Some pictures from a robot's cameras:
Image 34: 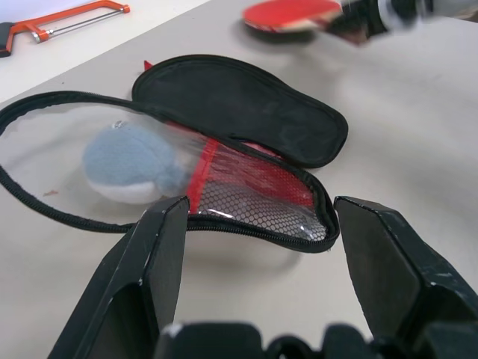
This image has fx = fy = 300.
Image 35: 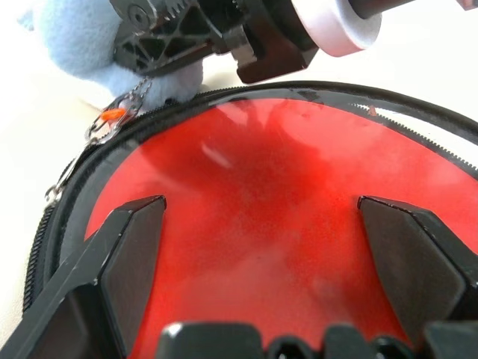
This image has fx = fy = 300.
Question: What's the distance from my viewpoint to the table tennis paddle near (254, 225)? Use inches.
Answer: 4.2 inches

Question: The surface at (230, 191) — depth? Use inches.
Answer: 4.5 inches

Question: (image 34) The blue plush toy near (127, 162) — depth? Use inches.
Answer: 8.8 inches

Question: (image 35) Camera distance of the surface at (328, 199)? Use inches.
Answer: 4.4 inches

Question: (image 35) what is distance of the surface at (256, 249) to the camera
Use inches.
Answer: 3.9 inches

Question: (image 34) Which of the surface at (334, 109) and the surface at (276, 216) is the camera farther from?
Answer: the surface at (334, 109)

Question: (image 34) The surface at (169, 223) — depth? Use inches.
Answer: 3.0 inches

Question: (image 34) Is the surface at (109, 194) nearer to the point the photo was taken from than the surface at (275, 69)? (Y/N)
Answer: Y

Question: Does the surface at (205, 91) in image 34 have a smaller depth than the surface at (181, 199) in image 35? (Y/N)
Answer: N

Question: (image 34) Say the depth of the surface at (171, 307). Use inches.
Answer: 2.9 inches

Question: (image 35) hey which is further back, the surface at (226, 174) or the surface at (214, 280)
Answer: the surface at (226, 174)

